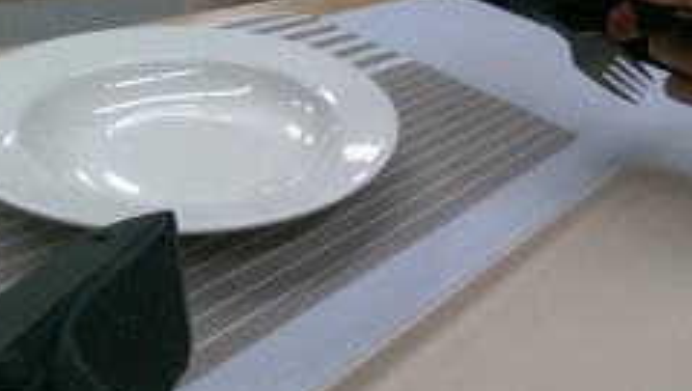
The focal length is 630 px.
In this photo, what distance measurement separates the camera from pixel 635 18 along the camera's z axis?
1.121 feet

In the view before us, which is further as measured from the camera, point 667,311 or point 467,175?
point 467,175

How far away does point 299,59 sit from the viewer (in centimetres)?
40.2

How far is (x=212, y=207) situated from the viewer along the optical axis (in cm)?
27.8

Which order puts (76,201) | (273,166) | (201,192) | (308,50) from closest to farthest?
(76,201)
(201,192)
(273,166)
(308,50)

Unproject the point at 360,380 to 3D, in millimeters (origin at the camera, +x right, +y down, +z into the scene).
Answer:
(6, 67, 227)

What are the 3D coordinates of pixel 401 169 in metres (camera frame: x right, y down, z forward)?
(0.033, -0.015, 0.368)

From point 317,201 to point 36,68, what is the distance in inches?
7.33

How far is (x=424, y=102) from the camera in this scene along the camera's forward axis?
446 mm

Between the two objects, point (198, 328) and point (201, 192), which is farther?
point (201, 192)

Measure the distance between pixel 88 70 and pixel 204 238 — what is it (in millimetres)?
137

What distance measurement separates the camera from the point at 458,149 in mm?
394

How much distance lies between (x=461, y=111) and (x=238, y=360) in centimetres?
26.2

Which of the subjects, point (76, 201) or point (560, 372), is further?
point (76, 201)

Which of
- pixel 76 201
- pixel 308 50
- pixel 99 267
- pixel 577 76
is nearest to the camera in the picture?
pixel 99 267

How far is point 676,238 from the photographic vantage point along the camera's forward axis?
0.323 meters

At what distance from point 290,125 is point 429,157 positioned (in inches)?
3.32

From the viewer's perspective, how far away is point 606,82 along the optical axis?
353 millimetres

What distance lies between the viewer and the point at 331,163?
1.047ft

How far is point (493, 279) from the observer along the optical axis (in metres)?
0.279

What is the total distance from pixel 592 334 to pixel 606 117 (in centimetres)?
24.6

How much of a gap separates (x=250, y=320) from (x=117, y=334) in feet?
0.616

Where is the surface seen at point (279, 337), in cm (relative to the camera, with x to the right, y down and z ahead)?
(-2.6, 5.7, 25.4)
